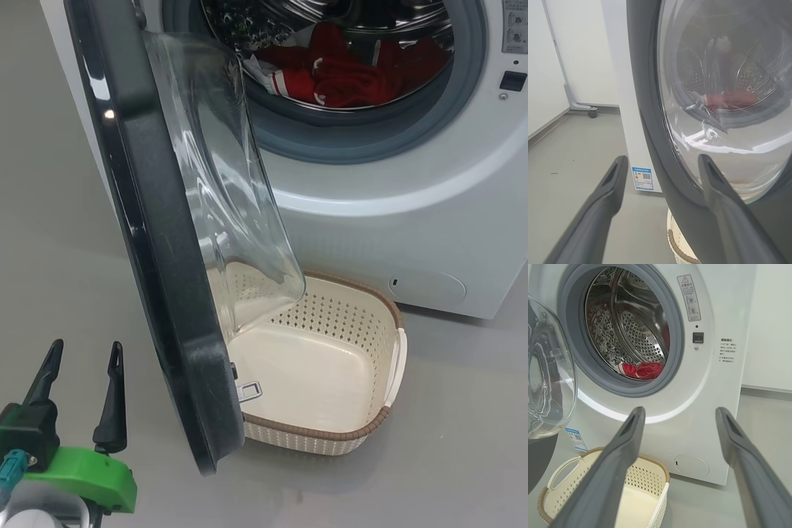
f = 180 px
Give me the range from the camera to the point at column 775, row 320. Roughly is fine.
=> Depth: 734 mm.
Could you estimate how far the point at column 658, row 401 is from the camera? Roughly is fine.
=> The point at column 658, row 401 sits about 463 mm away.
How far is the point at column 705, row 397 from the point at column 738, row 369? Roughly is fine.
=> Best guess: 89 mm.
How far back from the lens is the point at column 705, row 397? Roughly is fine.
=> Maybe 385 mm.
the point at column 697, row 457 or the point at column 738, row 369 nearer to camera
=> The point at column 738, row 369 is closer.
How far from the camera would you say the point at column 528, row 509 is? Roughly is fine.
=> Close to 541 mm.
